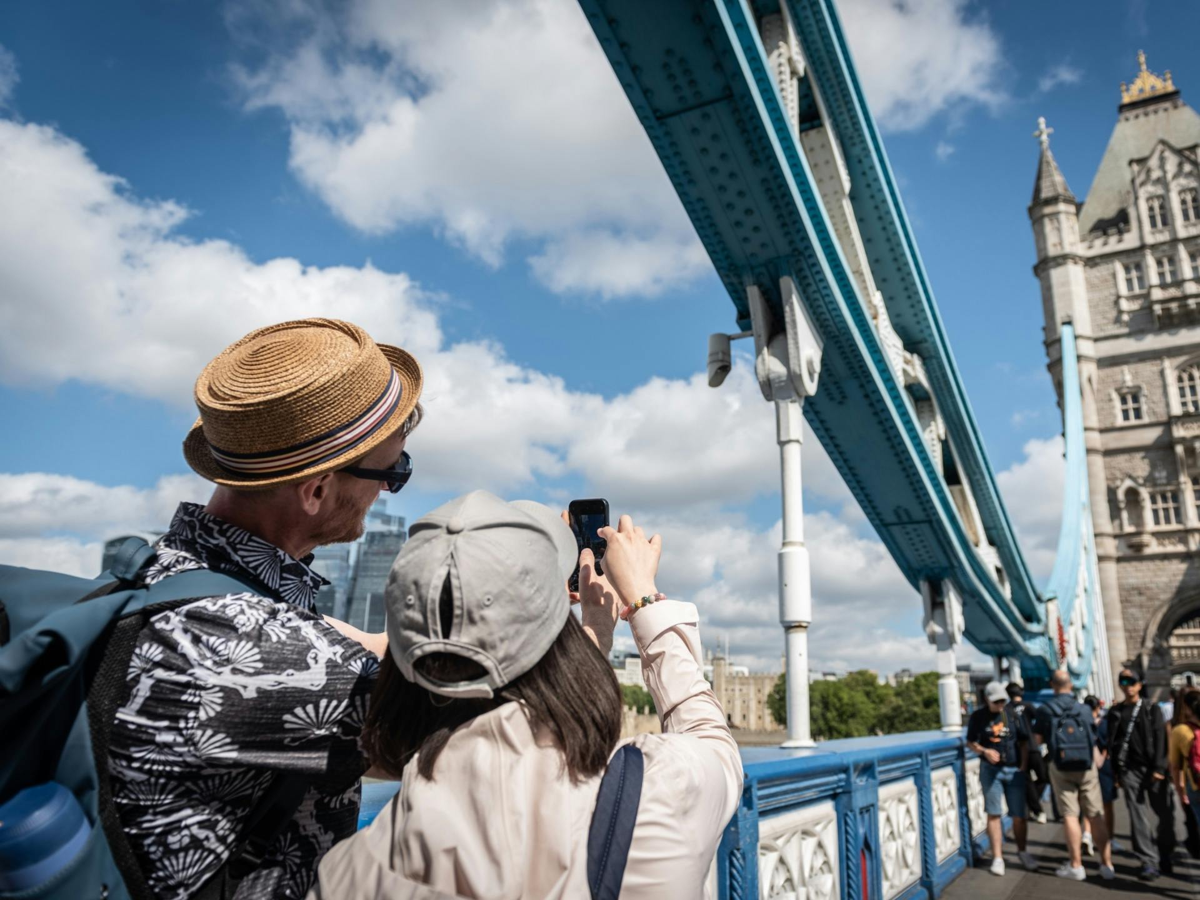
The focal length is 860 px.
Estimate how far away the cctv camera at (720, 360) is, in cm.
493.0
